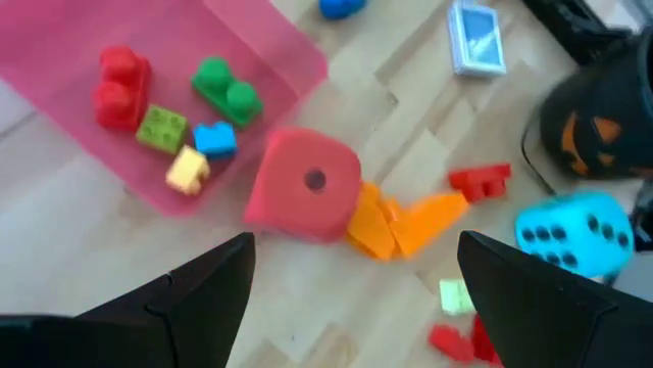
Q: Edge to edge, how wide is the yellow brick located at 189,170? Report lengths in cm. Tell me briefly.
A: Maybe 2.5 centimeters.
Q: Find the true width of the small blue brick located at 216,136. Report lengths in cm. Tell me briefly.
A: 3.3 centimeters wide.
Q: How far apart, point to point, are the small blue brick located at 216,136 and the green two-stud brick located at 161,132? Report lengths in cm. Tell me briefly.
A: Approximately 4.6 centimeters.
